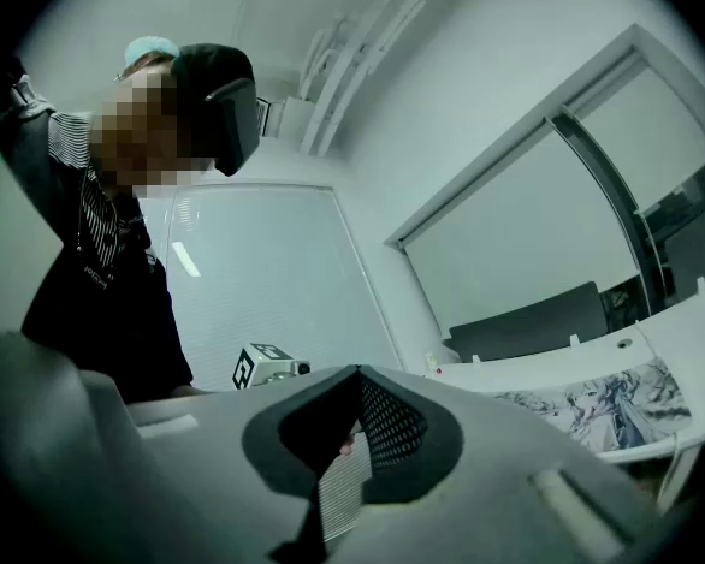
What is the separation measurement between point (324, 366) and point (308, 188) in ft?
4.182

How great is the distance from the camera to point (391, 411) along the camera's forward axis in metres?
0.074

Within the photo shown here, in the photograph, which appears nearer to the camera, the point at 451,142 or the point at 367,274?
the point at 451,142

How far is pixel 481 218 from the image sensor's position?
2.888 ft

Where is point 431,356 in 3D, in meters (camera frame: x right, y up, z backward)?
(0.523, -0.503, -1.103)

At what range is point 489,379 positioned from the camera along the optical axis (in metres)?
0.584

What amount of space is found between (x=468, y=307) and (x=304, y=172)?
63.00 inches

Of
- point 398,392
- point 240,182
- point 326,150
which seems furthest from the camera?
point 326,150

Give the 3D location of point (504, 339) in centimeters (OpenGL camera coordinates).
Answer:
(71.8, -27.9, -68.0)

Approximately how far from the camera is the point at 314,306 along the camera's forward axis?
102.3 cm

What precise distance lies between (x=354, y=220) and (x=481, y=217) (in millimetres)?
898

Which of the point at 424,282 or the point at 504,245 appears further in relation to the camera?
the point at 424,282

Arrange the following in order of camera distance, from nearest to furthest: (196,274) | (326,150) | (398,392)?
1. (398,392)
2. (196,274)
3. (326,150)

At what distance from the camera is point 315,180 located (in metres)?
1.367

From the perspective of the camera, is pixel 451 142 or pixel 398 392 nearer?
pixel 398 392

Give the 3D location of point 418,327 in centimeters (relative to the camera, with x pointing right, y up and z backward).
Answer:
(45.2, -31.9, -119.1)

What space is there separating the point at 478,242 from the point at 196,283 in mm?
1550

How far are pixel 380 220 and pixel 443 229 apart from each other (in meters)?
0.492

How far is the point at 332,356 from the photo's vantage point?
0.963 meters

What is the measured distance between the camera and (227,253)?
34.82 inches

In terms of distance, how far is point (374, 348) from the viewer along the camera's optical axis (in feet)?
3.581

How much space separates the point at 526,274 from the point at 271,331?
135.7 centimetres

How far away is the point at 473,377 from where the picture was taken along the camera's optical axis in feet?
2.242
